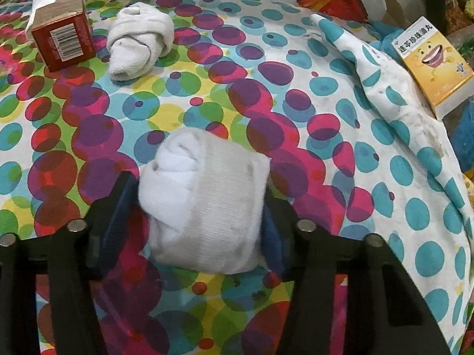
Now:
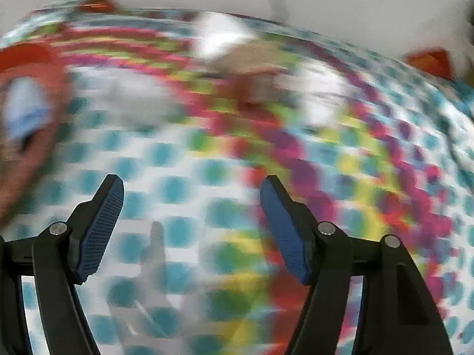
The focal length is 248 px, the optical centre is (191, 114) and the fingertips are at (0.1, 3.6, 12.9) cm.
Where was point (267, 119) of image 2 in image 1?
[77, 76]
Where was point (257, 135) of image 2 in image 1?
[57, 94]
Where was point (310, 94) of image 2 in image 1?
[117, 38]
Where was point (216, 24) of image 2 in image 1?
out of view
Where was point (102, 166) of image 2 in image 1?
out of view
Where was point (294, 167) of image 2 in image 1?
[85, 124]
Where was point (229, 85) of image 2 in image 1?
[40, 47]
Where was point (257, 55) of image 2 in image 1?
[58, 9]
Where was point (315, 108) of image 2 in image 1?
[118, 53]
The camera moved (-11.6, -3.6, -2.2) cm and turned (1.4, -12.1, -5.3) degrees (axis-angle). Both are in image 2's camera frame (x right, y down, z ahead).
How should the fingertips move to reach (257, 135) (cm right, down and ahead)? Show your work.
Same point in image 1: (57, 94)
Lens distortion: too large to triangulate
Depth ≈ 20.4 cm
Right of the camera ≈ 5.6 cm
Down from the camera ≈ 1.8 cm
From the fingertips = (right, down, depth) − fingertips = (5.6, 1.8, 20.4) − (0.1, 3.6, 12.9) = (5.5, -1.8, 7.5) cm
Between the fingers? no
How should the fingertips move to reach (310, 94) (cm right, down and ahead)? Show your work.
Same point in image 1: (117, 38)
Lens distortion: too large to triangulate
Depth ≈ 19.6 cm
Right of the camera ≈ 10.3 cm
Down from the camera ≈ -1.7 cm
From the fingertips = (right, down, depth) − fingertips = (10.3, -1.7, 19.6) − (0.1, 3.6, 12.9) = (10.2, -5.3, 6.7) cm
Between the fingers? no
